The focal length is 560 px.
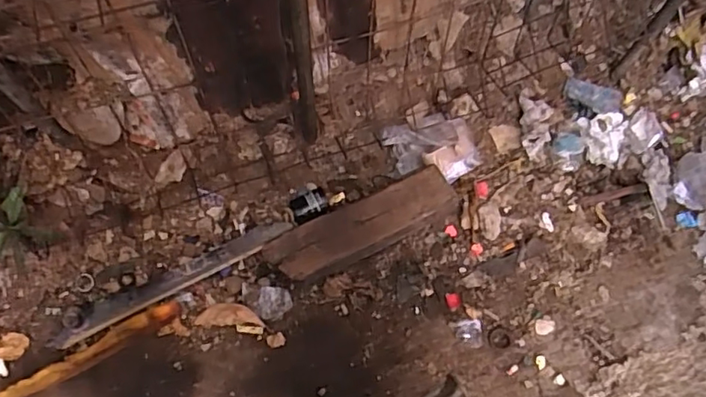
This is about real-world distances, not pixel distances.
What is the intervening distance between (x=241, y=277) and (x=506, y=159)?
0.698 m

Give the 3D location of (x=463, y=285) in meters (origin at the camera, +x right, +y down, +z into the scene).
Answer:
(0.252, 0.198, 1.305)

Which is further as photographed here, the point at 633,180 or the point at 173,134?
the point at 633,180

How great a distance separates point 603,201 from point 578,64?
33.1 centimetres

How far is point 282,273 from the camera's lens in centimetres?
125.9

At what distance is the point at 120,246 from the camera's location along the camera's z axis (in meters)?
1.243

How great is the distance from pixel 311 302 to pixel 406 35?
0.613m

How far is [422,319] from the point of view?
49.92 inches

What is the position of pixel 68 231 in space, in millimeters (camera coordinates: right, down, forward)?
(-628, 74, 1206)

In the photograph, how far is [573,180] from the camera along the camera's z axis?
1.394m

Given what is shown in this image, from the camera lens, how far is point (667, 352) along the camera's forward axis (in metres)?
1.252

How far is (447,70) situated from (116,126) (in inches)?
29.74

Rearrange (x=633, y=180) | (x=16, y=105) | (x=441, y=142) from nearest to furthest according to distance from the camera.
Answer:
(x=16, y=105), (x=441, y=142), (x=633, y=180)

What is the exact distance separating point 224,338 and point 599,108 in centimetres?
106.6

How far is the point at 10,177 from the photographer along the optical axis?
1138mm

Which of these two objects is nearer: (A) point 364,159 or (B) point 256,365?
(B) point 256,365

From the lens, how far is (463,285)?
4.278ft

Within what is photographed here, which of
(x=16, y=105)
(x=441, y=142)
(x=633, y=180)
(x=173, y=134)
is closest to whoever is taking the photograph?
(x=16, y=105)

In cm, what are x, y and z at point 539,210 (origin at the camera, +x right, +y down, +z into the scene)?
(44.3, 3.0, 137.2)

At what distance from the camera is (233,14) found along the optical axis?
3.125 ft

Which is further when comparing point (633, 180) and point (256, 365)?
point (633, 180)

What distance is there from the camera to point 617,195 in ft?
4.573

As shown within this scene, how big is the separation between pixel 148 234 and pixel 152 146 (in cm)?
20.4
